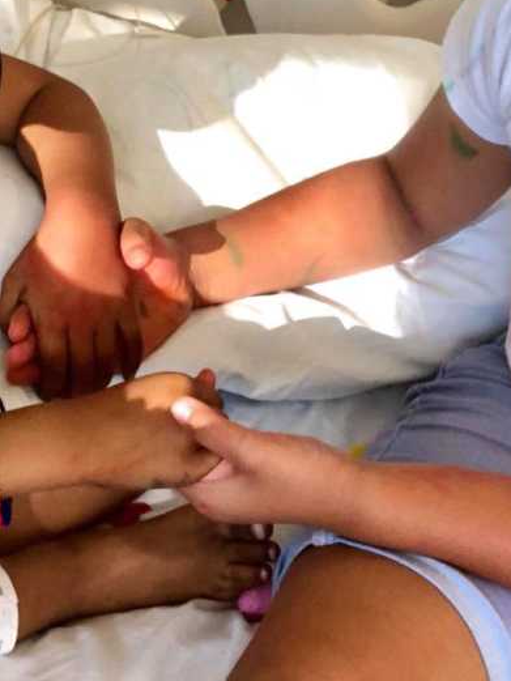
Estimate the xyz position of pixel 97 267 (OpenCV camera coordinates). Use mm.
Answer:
(-130, -60, 1076)

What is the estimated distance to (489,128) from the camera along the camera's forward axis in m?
1.03

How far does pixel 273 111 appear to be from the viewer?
132cm

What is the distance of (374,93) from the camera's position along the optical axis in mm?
1317

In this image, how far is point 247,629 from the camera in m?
0.98

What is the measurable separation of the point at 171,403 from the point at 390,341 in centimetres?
29

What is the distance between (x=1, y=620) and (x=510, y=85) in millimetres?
534

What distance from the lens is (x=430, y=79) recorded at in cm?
133

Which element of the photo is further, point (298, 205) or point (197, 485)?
point (298, 205)

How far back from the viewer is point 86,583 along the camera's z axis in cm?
100

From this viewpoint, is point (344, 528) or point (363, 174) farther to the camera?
point (363, 174)

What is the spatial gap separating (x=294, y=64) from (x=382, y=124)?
0.12 meters

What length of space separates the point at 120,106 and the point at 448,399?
49 cm

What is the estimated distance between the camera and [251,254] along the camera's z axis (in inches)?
45.0

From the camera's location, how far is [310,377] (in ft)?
3.68

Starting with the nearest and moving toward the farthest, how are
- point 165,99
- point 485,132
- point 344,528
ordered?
point 344,528 → point 485,132 → point 165,99

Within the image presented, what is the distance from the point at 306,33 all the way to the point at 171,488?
0.85 meters

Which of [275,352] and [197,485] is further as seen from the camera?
[275,352]

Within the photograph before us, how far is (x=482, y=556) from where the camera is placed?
33.4 inches

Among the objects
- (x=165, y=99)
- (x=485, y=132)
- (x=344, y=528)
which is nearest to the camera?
(x=344, y=528)

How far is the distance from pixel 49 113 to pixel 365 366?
0.37 meters

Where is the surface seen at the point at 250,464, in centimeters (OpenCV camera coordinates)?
(0, 8, 86)

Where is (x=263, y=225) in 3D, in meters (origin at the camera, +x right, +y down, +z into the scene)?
(0.01, -0.10, 1.15)
